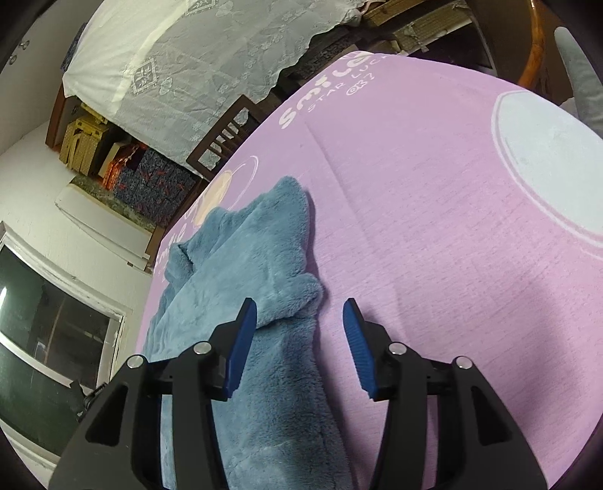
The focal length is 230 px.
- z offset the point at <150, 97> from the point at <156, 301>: 21.6 cm
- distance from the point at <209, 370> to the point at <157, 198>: 154.6 cm
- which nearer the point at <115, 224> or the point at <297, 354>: the point at <297, 354>
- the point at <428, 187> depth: 13.6 cm
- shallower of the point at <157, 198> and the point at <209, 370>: the point at <209, 370>
